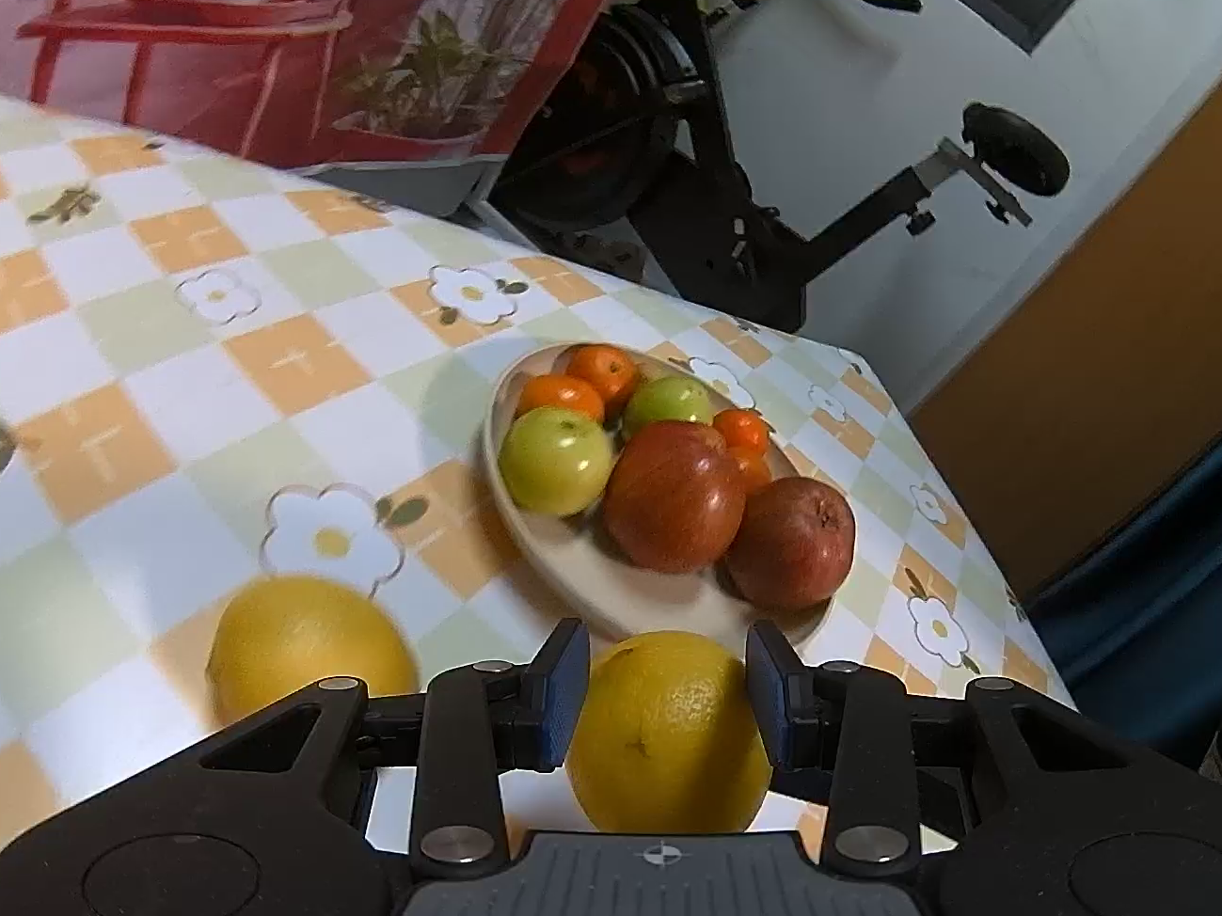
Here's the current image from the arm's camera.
When you look at this picture and think about how far things are from the camera, which would you say is nearer, the lemon seen at [289, 631] or the green apple seen at [555, 452]? The lemon
Quick check: the green apple seen at [555, 452] wider than 10 centimeters? No
